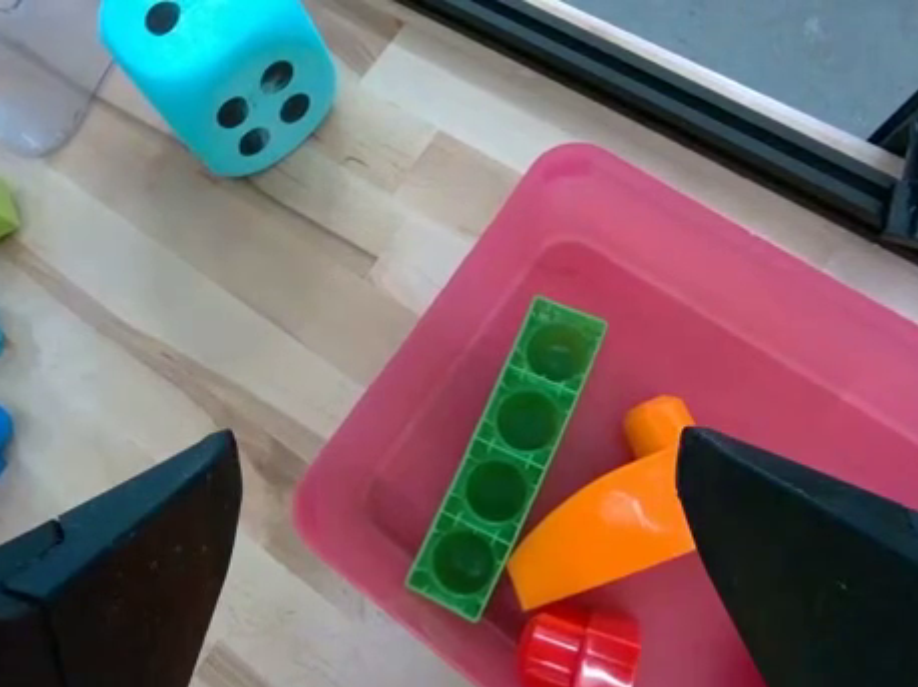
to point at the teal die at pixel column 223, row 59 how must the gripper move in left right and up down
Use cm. 9.1 cm to the left and 7.8 cm up should do it.
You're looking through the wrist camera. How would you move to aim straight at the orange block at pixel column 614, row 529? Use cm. 6.5 cm to the right and 9.1 cm down should do it.
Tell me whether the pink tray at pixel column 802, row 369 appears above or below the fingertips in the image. In the image, the pink tray at pixel column 802, row 369 is above the fingertips.
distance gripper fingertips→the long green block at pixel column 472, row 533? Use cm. That's about 15.2 cm.
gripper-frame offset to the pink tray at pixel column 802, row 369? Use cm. In the end effector's own frame, reaching the pink tray at pixel column 802, row 369 takes a move of 15.9 cm to the right, 4.8 cm down and 16.7 cm forward.
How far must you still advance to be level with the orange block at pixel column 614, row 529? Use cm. 11.1 cm in the pointing direction.
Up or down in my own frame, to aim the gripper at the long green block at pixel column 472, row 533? In gripper coordinates, pointing straight at the long green block at pixel column 472, row 533 requires the gripper to move down.
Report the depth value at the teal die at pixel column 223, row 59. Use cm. About 27.3 cm.
